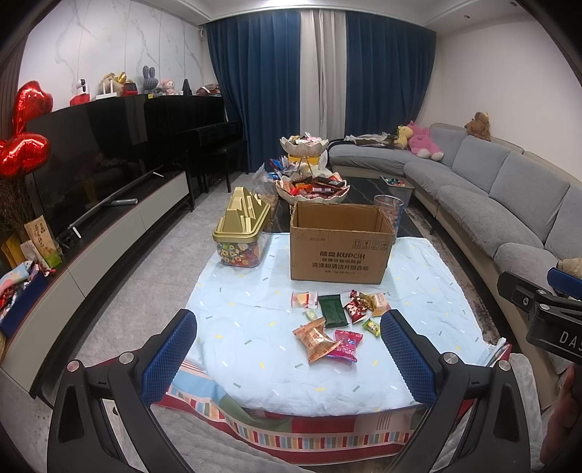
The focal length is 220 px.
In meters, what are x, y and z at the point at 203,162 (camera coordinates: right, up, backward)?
(-0.846, 0.845, -2.007)

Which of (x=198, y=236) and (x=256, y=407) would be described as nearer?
(x=256, y=407)

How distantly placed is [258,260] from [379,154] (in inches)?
74.98

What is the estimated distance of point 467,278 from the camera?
1.049m

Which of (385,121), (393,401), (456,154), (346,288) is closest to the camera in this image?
(393,401)

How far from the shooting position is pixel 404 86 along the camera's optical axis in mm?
2021

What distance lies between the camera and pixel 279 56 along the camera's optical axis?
2.001 metres

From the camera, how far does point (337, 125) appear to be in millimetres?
2511

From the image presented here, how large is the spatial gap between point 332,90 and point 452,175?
5.776 feet

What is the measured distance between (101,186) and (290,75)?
7.780 ft

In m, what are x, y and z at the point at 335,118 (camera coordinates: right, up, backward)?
(0.599, 1.640, -2.460)

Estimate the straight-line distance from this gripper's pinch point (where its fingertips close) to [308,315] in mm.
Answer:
344

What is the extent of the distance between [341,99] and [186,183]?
2.106 meters

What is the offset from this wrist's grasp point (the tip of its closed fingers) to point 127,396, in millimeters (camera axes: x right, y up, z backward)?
(-49, -11, 87)

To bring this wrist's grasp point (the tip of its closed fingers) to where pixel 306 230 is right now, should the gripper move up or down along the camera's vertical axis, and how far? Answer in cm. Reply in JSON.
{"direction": "up", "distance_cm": 7.0}

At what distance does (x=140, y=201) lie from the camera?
1.194 m

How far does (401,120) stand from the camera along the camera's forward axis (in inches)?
90.93

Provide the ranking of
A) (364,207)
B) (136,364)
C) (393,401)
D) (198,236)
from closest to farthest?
(136,364)
(393,401)
(364,207)
(198,236)

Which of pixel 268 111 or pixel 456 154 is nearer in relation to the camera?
pixel 456 154

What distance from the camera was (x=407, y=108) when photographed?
7.173 ft

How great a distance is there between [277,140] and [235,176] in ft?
2.317

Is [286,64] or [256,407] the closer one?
[256,407]

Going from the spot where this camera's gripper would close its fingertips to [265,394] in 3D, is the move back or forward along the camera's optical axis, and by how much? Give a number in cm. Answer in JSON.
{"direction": "forward", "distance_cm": 18.7}

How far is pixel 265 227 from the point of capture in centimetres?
65.4

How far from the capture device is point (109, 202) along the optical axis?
114.7cm

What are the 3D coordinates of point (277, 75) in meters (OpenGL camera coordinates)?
(-0.134, 2.098, -2.137)

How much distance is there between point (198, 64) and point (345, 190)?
9.587ft
